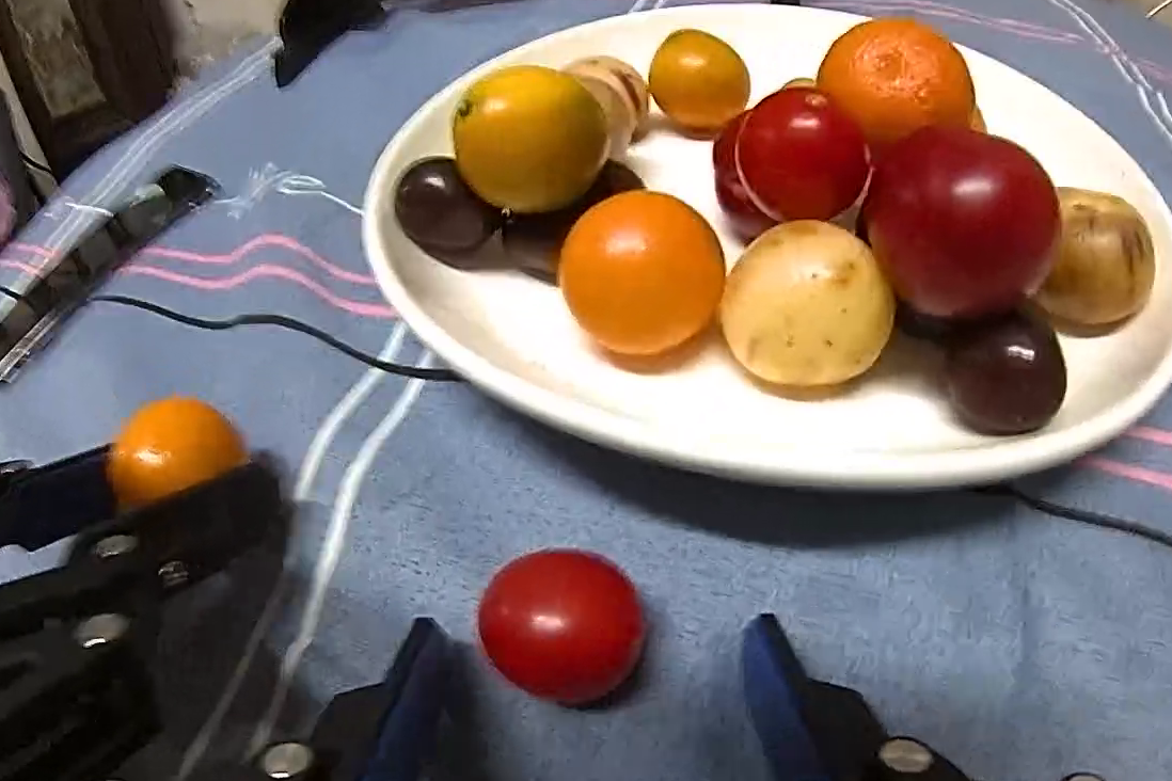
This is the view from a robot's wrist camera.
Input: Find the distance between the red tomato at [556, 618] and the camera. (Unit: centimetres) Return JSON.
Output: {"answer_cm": 10.9}
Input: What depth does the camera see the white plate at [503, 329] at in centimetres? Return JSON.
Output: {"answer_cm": 16.5}
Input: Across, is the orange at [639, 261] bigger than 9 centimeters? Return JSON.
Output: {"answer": false}
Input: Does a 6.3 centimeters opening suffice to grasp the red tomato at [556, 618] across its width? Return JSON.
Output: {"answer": true}
